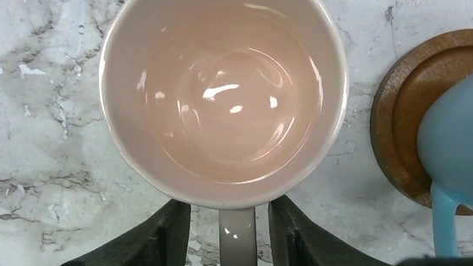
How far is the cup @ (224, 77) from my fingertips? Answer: 5.3 centimeters.
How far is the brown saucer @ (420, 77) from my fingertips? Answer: 13.8 centimeters.
